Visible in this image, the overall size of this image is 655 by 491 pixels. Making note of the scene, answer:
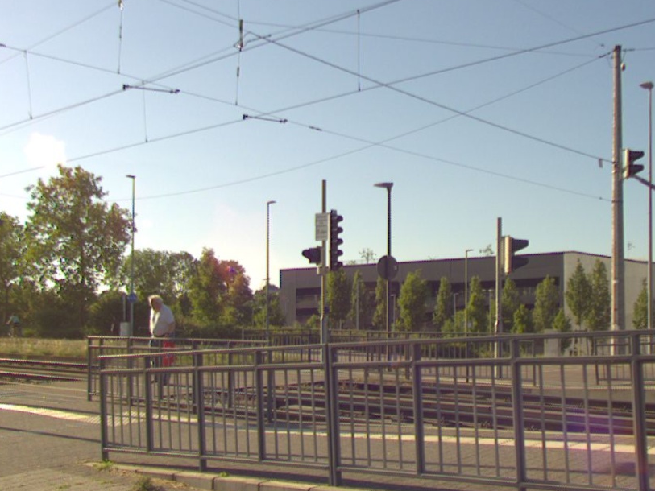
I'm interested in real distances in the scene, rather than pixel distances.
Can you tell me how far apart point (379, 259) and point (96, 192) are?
38458mm

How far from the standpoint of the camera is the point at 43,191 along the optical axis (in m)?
52.4

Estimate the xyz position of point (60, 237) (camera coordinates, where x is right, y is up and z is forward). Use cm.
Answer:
(-1720, 46, 5143)

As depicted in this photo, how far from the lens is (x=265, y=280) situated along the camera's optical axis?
5474 centimetres

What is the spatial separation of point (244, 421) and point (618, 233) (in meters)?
25.1

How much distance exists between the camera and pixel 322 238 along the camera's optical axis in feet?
63.4

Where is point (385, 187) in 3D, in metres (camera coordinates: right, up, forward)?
(1.41, 1.36, 19.82)

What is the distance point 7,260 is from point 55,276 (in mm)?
23649

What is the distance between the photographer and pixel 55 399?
12343 mm

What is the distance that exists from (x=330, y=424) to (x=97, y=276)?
165 feet

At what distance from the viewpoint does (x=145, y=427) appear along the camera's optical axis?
31.0 ft

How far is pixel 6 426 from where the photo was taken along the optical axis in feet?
31.6

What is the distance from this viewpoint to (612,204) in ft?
103

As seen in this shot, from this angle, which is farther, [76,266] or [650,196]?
[76,266]

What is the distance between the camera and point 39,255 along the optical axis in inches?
2087

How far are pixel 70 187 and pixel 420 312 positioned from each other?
88.7 ft

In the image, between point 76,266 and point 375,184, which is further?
point 76,266

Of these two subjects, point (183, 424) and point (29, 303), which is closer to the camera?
point (183, 424)

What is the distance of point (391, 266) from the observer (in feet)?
64.8

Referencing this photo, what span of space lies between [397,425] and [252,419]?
7.78 feet

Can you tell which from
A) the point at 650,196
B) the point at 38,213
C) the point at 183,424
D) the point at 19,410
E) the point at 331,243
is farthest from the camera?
the point at 38,213

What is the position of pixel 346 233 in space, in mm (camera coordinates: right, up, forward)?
(424, 263, 19315)

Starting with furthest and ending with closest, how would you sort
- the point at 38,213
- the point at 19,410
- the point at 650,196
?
the point at 38,213, the point at 650,196, the point at 19,410
